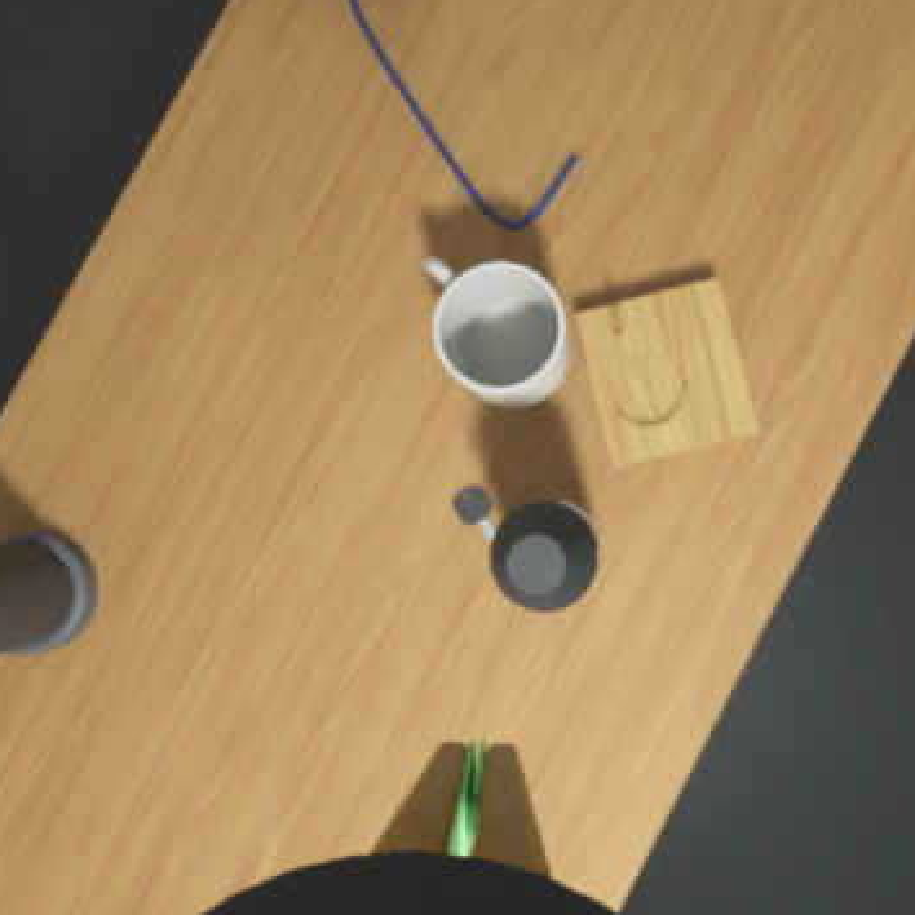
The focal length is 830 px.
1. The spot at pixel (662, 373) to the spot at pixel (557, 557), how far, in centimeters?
about 21.0 cm
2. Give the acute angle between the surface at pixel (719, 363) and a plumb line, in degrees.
about 90°
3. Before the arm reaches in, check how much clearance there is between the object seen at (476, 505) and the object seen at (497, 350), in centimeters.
about 6.1 cm
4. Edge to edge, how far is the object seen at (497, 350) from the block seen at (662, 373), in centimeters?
about 0.8 cm
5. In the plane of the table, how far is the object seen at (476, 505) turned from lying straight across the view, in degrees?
about 57°
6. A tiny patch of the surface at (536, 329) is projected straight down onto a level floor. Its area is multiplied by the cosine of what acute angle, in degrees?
about 1°
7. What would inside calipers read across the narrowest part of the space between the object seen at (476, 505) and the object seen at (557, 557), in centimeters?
about 1.0 cm
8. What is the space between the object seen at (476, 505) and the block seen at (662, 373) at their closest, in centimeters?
about 9.1 cm
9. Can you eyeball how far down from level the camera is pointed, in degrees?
about 80°
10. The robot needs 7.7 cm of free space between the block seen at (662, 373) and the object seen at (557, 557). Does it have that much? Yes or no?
no
